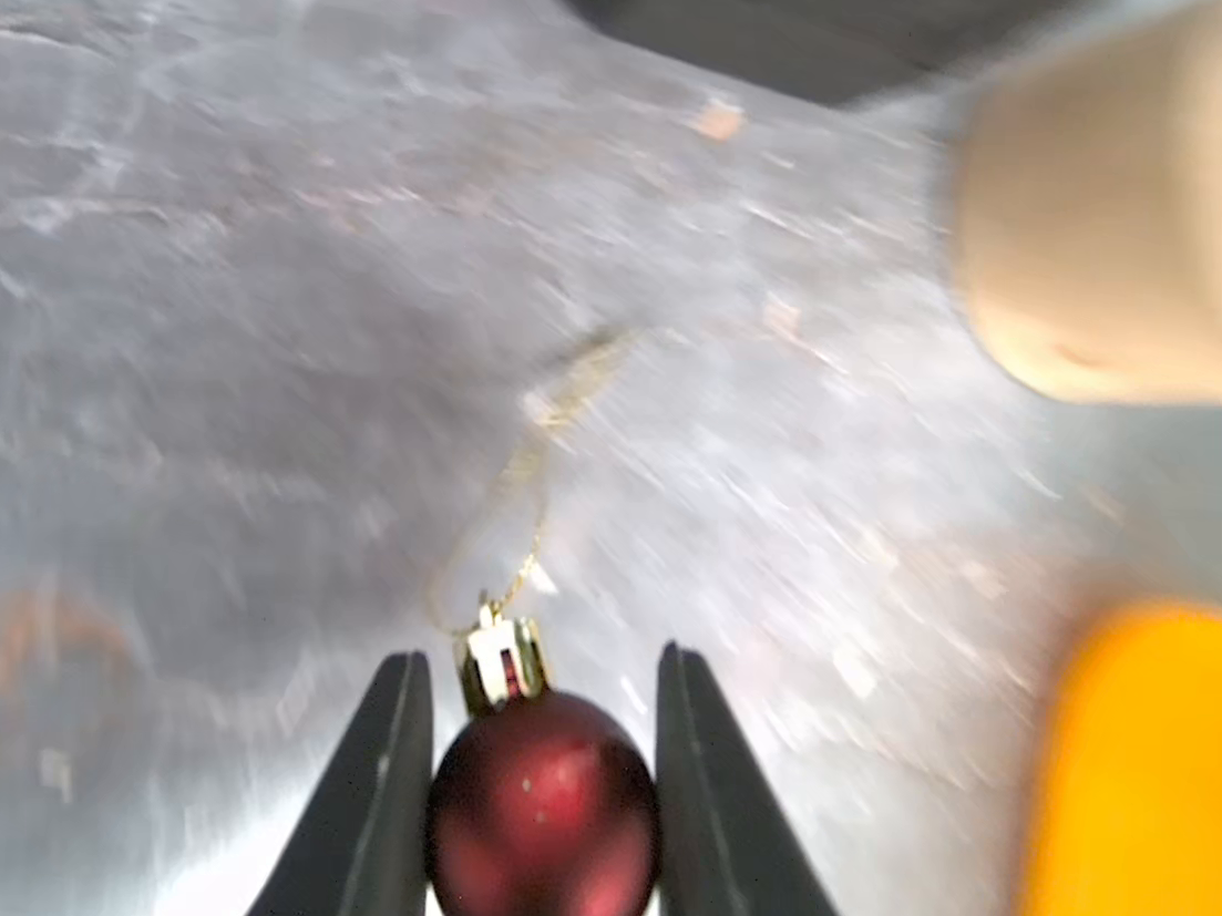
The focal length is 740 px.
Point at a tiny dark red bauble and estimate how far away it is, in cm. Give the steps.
Pixel: (541, 800)
Opposite edges: (428, 837), (659, 837)
Span in the image = 659 − 428 = 231 px
True span ≈ 2.5 cm
Distance from the camera = focal length × true span ÷ span in the image = 740 × 2.5 ÷ 231 = 8.0 cm
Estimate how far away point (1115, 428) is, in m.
0.191
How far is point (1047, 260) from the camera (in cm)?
15.7
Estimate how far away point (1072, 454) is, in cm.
18.3
